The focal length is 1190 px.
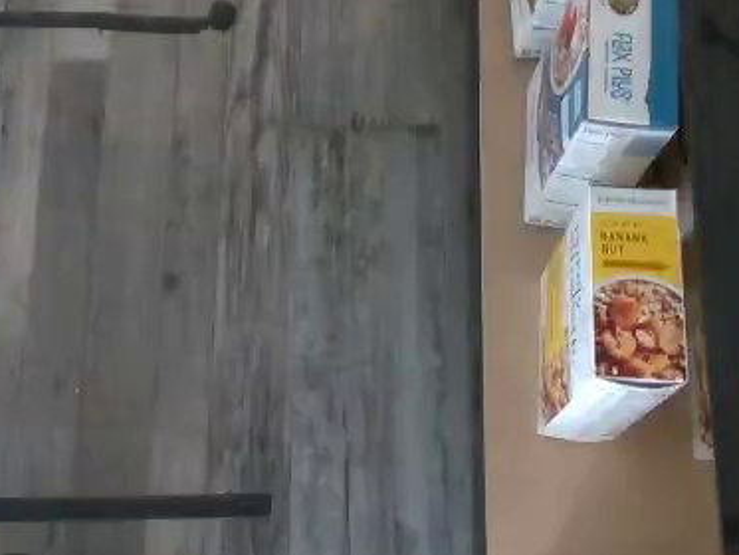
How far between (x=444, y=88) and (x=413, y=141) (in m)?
0.064

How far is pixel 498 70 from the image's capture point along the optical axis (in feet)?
3.457

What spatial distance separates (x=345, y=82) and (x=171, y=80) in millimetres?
167

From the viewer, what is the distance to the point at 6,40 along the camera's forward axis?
1137 millimetres

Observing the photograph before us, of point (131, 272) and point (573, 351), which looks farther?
point (131, 272)

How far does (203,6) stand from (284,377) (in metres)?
0.380

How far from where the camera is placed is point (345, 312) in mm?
1057

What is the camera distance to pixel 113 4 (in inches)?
45.36

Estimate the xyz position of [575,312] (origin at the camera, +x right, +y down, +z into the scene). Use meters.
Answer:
(0.140, 0.023, 0.824)

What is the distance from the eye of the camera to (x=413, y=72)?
113.4 centimetres

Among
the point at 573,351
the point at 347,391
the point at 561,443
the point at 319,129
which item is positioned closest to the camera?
the point at 573,351

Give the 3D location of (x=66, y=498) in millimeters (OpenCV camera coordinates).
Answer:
(-254, 185, 999)

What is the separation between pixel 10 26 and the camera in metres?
1.142

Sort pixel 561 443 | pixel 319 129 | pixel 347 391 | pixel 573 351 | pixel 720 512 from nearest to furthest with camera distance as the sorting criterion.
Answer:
pixel 720 512, pixel 573 351, pixel 561 443, pixel 347 391, pixel 319 129

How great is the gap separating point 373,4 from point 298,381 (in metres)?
0.381

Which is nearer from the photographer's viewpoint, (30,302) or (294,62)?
(30,302)

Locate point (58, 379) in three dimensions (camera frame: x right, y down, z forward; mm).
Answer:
(-271, 89, 1032)

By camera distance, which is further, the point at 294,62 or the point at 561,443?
the point at 294,62

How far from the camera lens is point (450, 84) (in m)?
1.132

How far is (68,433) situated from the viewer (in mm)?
1017

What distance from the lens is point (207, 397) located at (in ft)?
3.377

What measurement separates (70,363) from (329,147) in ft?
1.007

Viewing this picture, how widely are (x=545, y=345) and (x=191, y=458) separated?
31.4 cm
